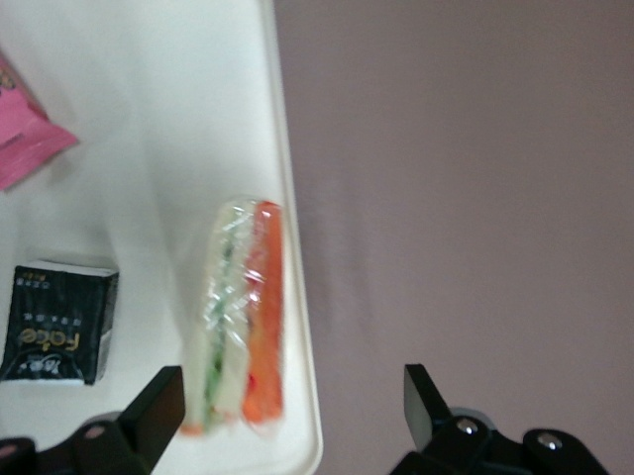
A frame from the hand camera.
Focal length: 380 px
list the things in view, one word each Tray, sandwich, box, packet, gripper
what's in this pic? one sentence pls A white tray on a plain mauve-grey surface holds a clear-wrapped orange and white item that looks like a sandwich, a small black box and part of a pink packet, with two black gripper fingers at the bottom edge.
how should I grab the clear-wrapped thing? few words Gently, with a light squeeze.
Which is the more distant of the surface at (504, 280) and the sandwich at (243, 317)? surface at (504, 280)
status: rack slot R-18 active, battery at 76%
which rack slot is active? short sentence The active rack slot is R-18.
